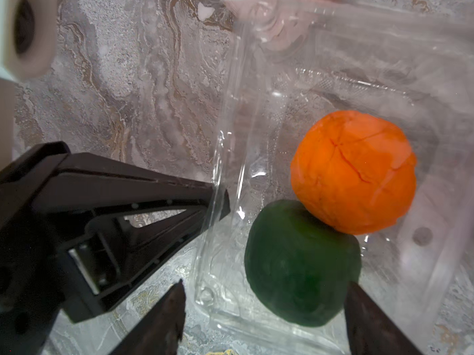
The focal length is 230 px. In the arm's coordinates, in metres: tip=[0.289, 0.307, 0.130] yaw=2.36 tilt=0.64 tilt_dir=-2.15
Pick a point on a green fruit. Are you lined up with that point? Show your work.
Green fruit: pixel (302, 261)
Spot straight below the gripper: (269, 276)
Gap right in the image ≈ 0.018 m
Gap up in the image ≈ 0.009 m
Image right, in the arm's axes = (cos(yaw), sin(yaw)) = (cos(2.36), sin(2.36)) = (-0.710, 0.704)
Image up, in the arm's axes = (-sin(yaw), cos(yaw)) = (-0.704, -0.710)
Move = gap right × image right + gap up × image up = 0.018 × (-0.710, 0.704) + 0.009 × (-0.704, -0.710) = (-0.019, 0.006) m
Target = tip + move = (0.289, 0.307) + (-0.019, 0.006) = (0.270, 0.313) m
Length of the move = √((-0.019)² + 0.006²) = 0.01992 m
Lined up (within 0.02 m)? 0.01992 < 0.02, so yes
